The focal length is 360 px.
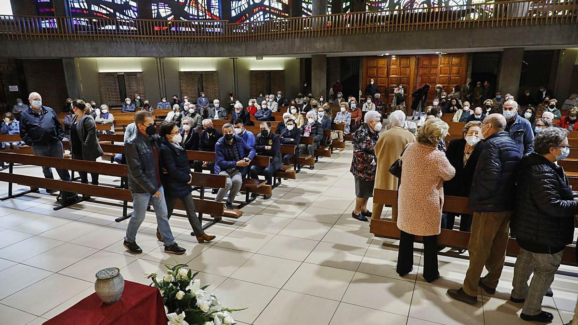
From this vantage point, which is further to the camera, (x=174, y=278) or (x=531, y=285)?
(x=531, y=285)

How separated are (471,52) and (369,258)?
14.6m

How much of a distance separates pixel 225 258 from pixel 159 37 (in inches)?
548

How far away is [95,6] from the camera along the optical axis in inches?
680

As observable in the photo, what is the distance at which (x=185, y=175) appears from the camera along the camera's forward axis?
415 cm

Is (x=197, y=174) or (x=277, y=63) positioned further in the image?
(x=277, y=63)

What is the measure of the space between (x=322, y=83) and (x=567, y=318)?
1346cm

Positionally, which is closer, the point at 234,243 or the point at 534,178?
the point at 534,178

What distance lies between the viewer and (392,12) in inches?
502

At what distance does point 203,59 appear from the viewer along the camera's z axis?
17859 mm

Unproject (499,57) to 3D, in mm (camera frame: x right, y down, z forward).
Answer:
(8855, -4443, 15211)

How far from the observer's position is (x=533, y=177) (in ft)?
9.11

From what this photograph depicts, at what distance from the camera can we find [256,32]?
15.1 meters

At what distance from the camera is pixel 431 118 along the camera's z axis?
11.0 ft

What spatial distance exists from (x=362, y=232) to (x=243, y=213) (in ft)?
6.01

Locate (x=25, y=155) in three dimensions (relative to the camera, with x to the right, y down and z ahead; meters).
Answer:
(-4.46, -0.11, 6.11)

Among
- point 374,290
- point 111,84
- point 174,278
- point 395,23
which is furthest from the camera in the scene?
point 111,84

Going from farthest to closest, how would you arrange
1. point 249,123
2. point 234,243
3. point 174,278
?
point 249,123 → point 234,243 → point 174,278

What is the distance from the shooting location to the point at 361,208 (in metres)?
5.27

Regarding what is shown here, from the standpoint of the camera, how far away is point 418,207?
335 centimetres

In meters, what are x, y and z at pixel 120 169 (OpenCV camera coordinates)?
(-2.43, 0.10, 5.21)

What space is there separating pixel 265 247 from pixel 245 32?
42.1 feet

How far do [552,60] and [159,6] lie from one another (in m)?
18.1
